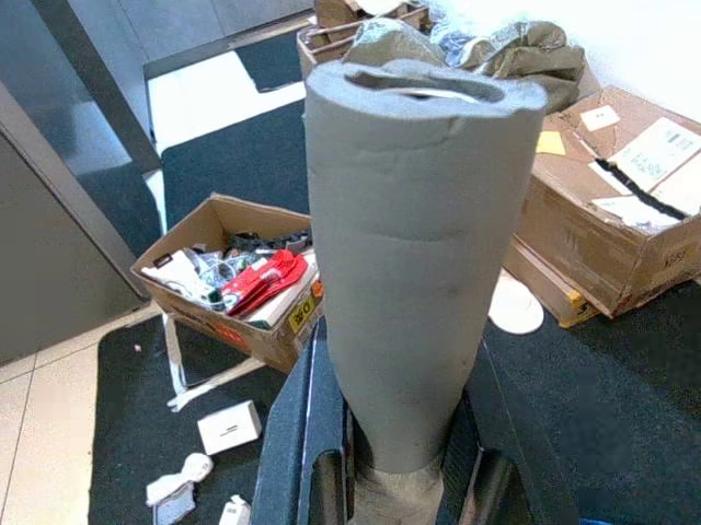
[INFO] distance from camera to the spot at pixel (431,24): 117.2 cm
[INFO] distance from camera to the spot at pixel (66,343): 119.3 cm
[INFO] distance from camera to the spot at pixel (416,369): 6.2 cm
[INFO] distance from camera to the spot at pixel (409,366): 6.1 cm
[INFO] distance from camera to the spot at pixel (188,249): 114.3 cm
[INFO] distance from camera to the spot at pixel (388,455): 7.4 cm
